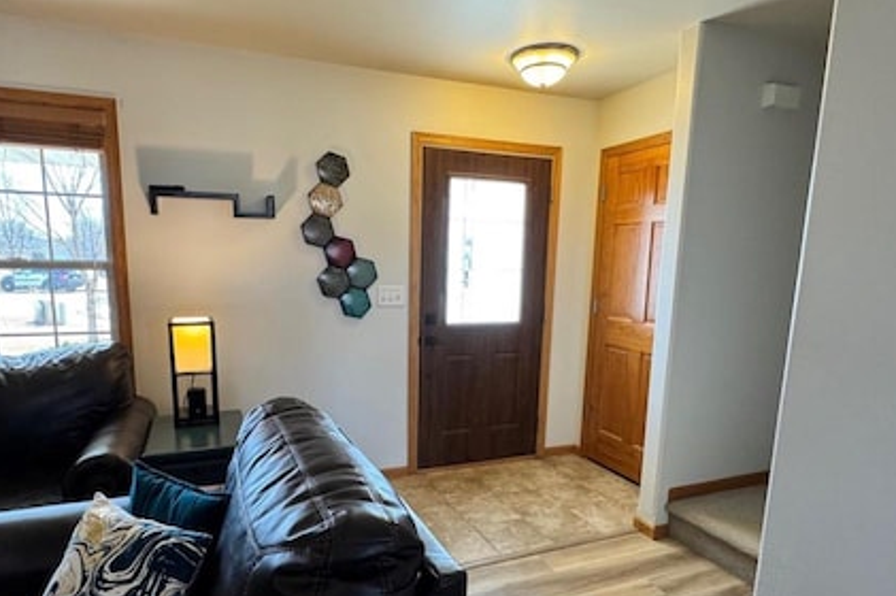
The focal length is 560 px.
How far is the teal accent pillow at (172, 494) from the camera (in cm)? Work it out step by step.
Endpoints: (130, 485), (223, 520)
Physical size: about 24.1 cm
Apparent size = sqrt((223 - 130)^2 + (520 - 485)^2) = 99 px
Distance from the camera = focal length * physical size / apparent size = 560 * 24.1 / 99 = 136.3 cm
